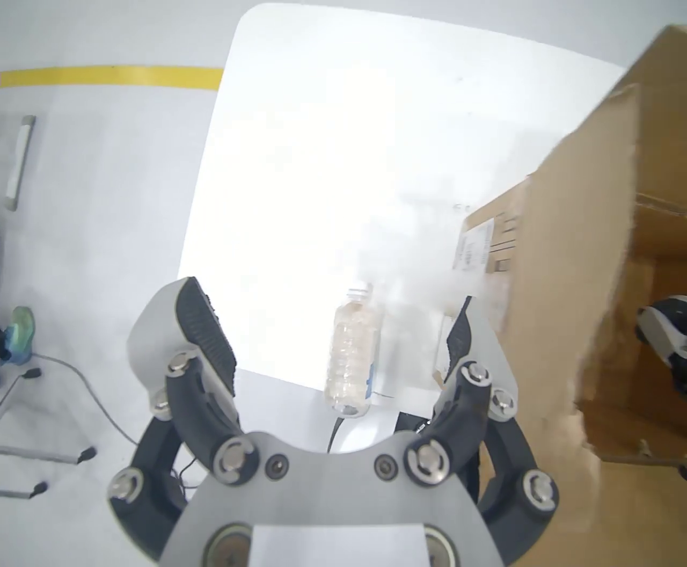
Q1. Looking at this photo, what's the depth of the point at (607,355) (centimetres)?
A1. 34.5 cm.

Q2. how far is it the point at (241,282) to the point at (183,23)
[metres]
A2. 1.431 m.

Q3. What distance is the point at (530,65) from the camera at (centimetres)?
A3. 35.0 cm.

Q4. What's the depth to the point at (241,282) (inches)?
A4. 15.8 in.

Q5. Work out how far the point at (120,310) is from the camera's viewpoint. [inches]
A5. 42.2 in.

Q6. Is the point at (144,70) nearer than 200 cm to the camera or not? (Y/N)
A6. Y.

